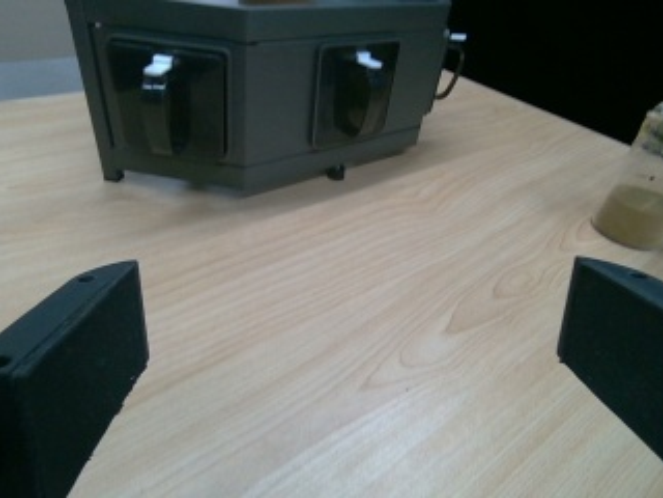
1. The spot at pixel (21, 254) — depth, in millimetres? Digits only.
274
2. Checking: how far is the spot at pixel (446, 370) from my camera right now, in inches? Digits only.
10
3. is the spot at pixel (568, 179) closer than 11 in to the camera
No.
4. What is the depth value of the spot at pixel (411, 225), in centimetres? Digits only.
37
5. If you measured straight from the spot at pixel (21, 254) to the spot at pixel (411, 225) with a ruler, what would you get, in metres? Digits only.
0.28
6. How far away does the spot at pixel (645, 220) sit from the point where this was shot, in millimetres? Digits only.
370
